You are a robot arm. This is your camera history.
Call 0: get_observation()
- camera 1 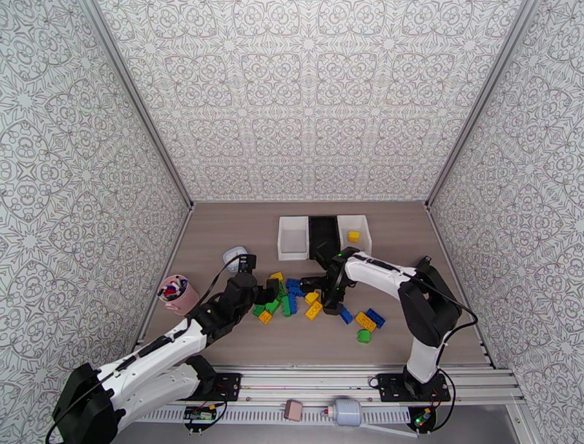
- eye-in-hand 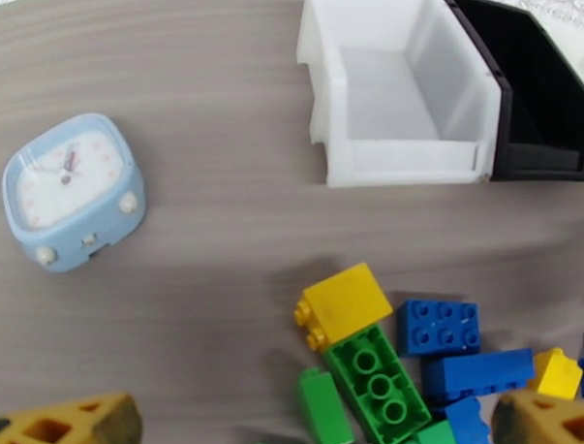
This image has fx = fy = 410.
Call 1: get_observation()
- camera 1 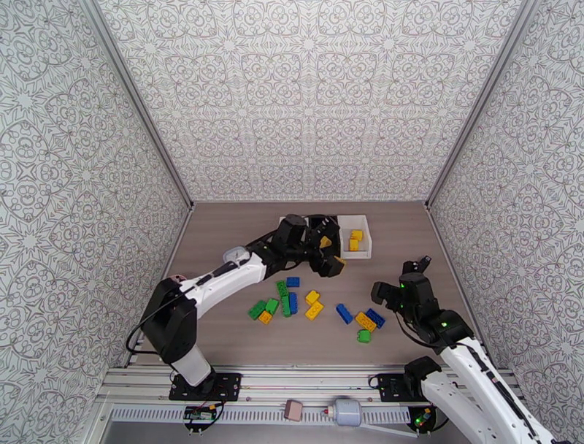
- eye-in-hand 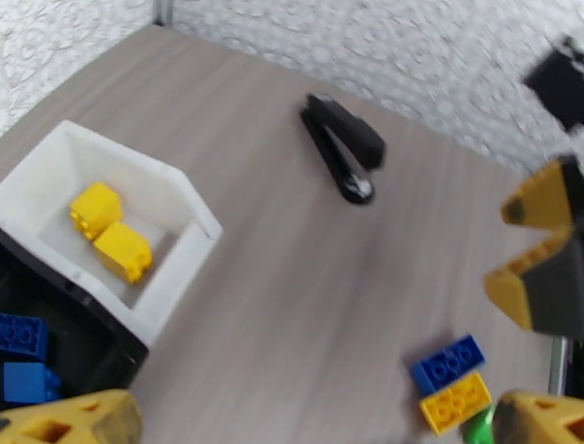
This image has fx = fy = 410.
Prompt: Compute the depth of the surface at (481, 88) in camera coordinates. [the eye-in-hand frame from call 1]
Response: The surface at (481, 88) is at a depth of 20.6 inches.

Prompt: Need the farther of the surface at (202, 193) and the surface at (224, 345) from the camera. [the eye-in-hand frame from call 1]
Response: Out of the surface at (202, 193) and the surface at (224, 345), the one further from the camera is the surface at (202, 193).

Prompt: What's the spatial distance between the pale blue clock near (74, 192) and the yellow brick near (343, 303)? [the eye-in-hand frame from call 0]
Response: Going straight from the pale blue clock near (74, 192) to the yellow brick near (343, 303) covers 6.6 inches.

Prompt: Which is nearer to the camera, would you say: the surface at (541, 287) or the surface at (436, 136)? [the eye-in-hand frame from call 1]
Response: Measured from the camera, the closer of the surface at (541, 287) and the surface at (436, 136) is the surface at (541, 287).

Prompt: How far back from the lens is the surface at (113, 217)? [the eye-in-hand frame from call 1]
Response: The surface at (113, 217) appears at a camera distance of 13.5 inches.

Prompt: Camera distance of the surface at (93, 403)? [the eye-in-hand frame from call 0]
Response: The camera's distance to the surface at (93, 403) comes out to 3.1 inches.

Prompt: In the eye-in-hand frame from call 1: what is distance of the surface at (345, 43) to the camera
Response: The surface at (345, 43) has a depth from the camera of 22.4 inches.

